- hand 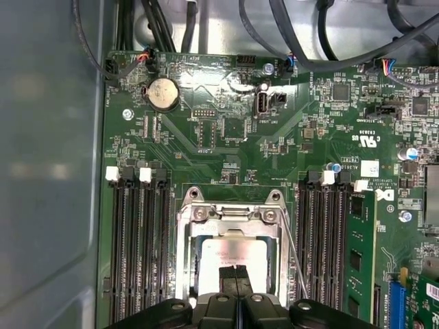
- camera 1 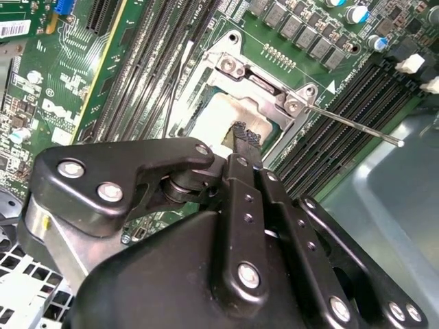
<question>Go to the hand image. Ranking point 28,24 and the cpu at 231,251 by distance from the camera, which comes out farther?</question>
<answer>The cpu at 231,251.</answer>
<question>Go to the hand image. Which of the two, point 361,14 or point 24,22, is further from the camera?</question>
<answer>Point 361,14.</answer>
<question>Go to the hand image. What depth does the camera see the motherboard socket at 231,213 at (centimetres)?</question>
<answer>~17.9 centimetres.</answer>
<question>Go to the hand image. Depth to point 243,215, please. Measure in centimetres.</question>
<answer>~17.9 centimetres.</answer>
